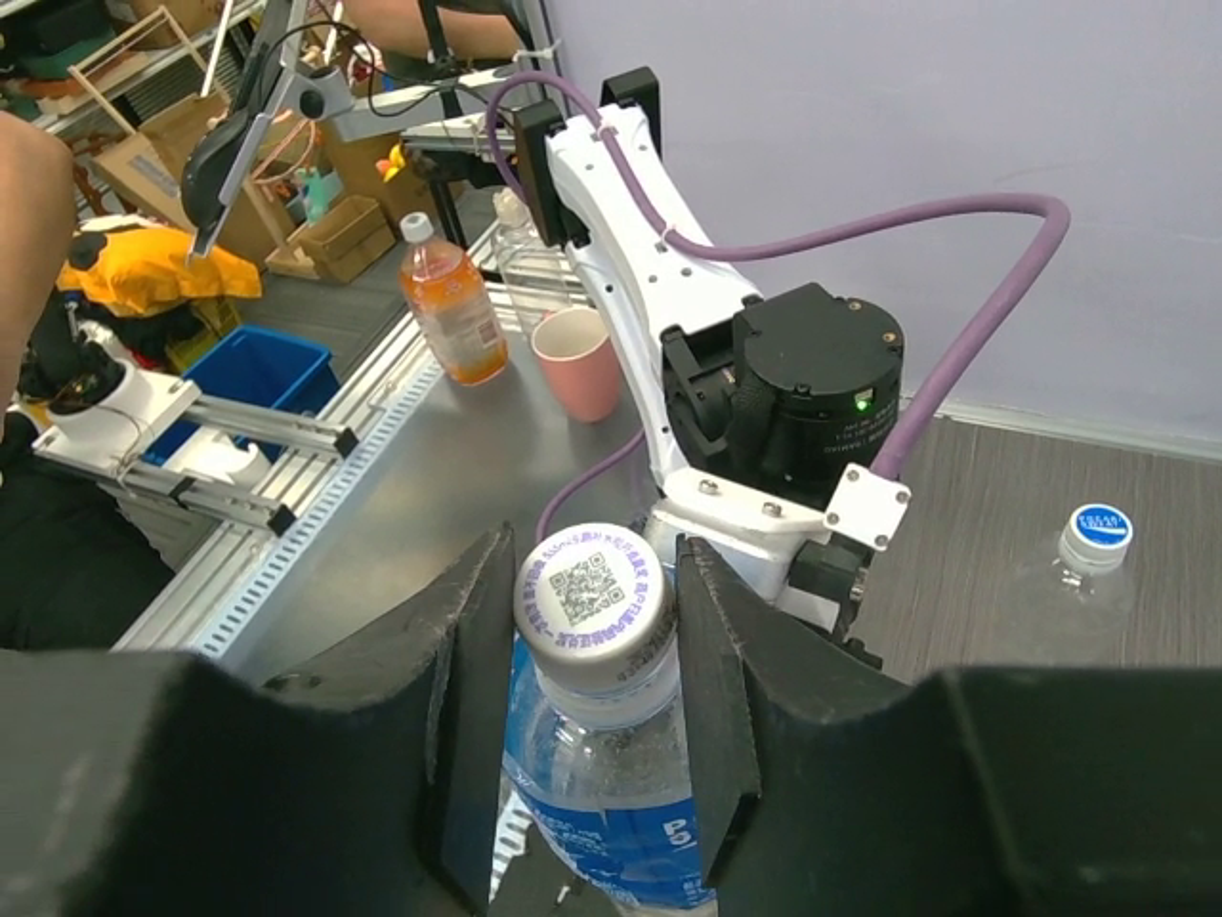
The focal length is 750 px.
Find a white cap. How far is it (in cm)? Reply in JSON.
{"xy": [1096, 535], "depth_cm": 39.3}
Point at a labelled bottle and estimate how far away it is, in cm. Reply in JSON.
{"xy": [1072, 597], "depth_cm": 42.4}
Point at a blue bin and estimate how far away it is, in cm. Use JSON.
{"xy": [260, 367], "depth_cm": 178.3}
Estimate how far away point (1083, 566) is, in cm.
40.5
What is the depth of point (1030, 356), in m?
0.723
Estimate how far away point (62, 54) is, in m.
2.821
